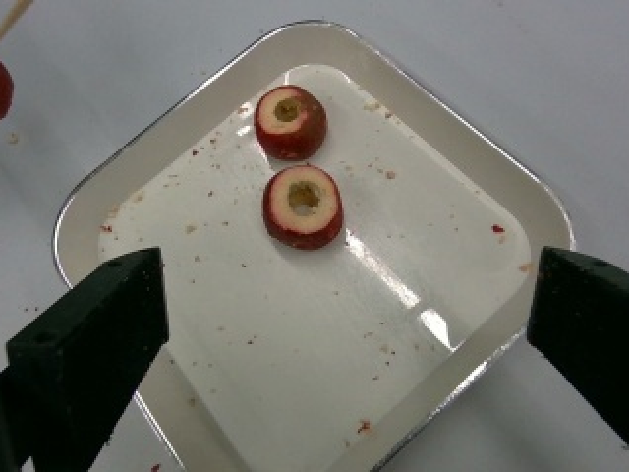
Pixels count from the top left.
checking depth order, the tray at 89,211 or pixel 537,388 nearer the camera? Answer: pixel 537,388
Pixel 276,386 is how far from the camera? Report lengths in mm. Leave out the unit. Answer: 151
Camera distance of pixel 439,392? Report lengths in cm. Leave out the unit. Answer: 13.3
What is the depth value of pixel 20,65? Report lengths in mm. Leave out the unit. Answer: 223
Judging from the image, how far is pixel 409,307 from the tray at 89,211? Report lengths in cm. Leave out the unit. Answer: 13.4
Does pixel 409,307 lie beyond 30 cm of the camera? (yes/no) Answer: no
